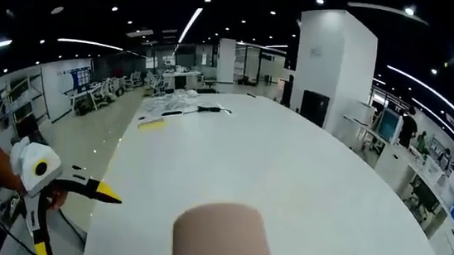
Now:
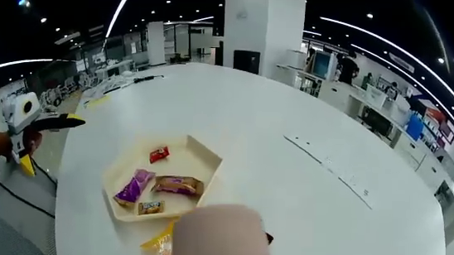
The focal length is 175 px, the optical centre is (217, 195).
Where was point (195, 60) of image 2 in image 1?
[262, 88]
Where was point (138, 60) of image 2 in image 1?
[207, 74]
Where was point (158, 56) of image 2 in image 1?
[227, 75]
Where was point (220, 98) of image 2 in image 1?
[292, 175]
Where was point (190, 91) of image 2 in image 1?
[259, 150]
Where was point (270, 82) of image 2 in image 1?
[342, 149]
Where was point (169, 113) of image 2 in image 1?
[231, 188]
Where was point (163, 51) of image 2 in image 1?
[232, 71]
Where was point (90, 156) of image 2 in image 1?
[127, 223]
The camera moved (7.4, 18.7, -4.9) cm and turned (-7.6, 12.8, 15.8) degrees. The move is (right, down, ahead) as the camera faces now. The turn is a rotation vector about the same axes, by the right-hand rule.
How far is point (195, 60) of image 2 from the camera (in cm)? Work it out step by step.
Match in image 1: (262, 88)
Lens distortion: too large to triangulate
Depth by eye ≈ 469.2 cm
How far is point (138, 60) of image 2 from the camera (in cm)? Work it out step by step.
Match in image 1: (207, 74)
Lens distortion: too large to triangulate
Depth by eye ≈ 423.3 cm
